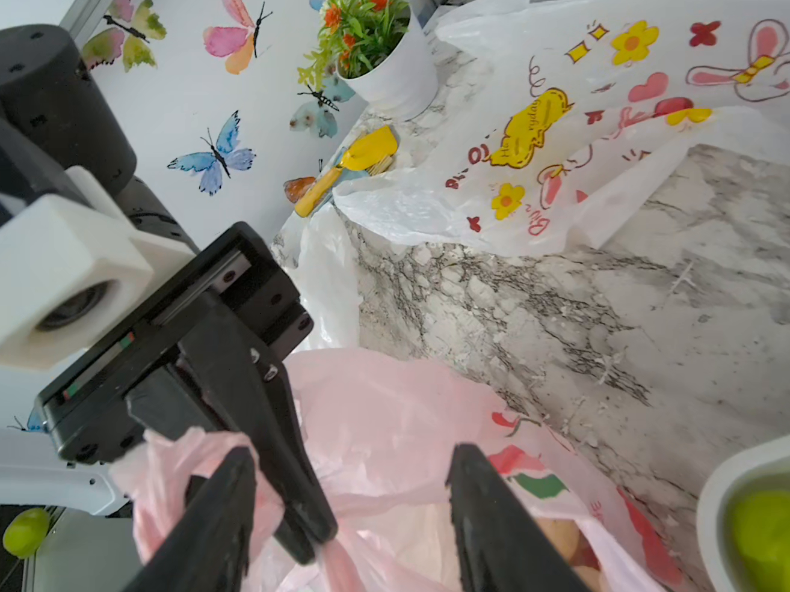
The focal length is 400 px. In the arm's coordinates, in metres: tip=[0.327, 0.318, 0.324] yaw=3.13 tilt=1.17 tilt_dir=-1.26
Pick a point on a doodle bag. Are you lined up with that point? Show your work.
Doodle bag: pixel (777, 74)
Where the gripper would land if lowered vertically: (596, 520)
Error right in the image ≈ 0.216 m
Error up in the image ≈ 0.264 m
Image right, in the arm's axes = (cos(yaw), sin(yaw)) = (cos(3.13), sin(3.13)) = (-1.000, 0.012)
Image up, in the arm's axes = (-sin(yaw), cos(yaw)) = (-0.012, -1.000)
Move = error right × image right + error up × image up = 0.216 × (-1.000, 0.012) + 0.264 × (-0.012, -1.000) = (-0.219, -0.261) m
Target = tip + move = (0.327, 0.318) + (-0.219, -0.261) = (0.108, 0.057) m
Distance to move = √((-0.219)² + (-0.261)²) = 0.341 m
Lined up (within 0.02 m)? 0.341 ≥ 0.02, so no
